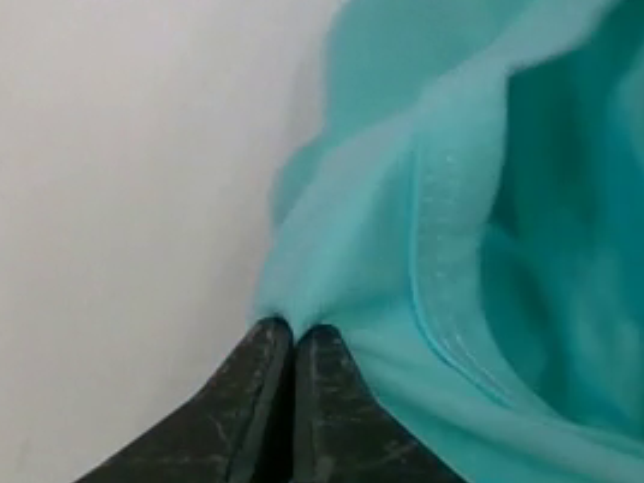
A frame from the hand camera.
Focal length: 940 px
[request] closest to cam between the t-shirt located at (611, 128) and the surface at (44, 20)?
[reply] That would be the t-shirt located at (611, 128).
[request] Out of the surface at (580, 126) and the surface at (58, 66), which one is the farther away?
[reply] Probably the surface at (58, 66).
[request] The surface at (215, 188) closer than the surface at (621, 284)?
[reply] No.
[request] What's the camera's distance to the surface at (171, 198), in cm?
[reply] Roughly 32.9 centimeters from the viewpoint.
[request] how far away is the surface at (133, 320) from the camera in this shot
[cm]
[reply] That's 33.5 centimeters.
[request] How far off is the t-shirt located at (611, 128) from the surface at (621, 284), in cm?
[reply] The distance is about 4.0 centimeters.
